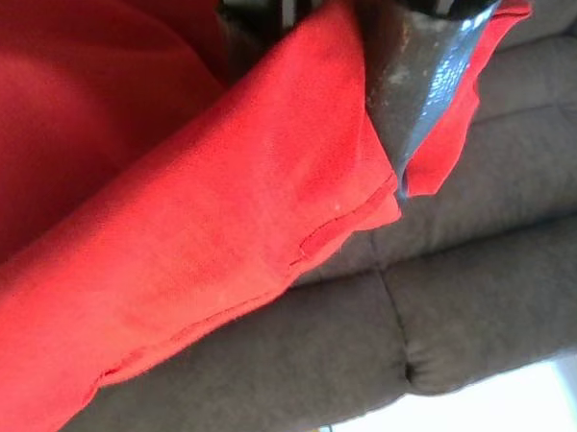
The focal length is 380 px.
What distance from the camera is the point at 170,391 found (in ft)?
1.727

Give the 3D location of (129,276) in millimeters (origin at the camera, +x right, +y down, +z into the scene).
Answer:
(-26, 10, 61)

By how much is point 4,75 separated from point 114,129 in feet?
0.090

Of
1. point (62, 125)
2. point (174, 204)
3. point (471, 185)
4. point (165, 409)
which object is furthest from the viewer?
point (471, 185)

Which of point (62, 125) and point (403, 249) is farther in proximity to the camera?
point (403, 249)

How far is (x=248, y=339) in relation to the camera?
1.839 feet

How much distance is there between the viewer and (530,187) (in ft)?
2.095

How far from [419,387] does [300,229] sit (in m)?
0.642

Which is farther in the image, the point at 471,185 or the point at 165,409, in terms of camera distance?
the point at 471,185

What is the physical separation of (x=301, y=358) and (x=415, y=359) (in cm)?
18.8

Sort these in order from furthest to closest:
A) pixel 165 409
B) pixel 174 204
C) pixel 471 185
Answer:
1. pixel 471 185
2. pixel 165 409
3. pixel 174 204

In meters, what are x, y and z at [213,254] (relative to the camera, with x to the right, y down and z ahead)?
(-0.013, 0.007, 0.063)

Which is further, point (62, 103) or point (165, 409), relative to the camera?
point (165, 409)

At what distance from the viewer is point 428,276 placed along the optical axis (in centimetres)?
61.7

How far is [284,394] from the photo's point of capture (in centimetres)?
54.2

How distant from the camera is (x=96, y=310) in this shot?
0.063m

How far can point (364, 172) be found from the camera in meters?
0.066

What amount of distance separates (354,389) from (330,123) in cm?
58.2

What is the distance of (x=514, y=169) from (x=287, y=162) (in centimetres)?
69.8

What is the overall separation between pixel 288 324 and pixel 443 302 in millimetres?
248

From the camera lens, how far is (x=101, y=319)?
0.064 metres

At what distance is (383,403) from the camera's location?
0.596 m

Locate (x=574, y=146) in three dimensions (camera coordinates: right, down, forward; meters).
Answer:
(0.495, -0.121, 0.642)
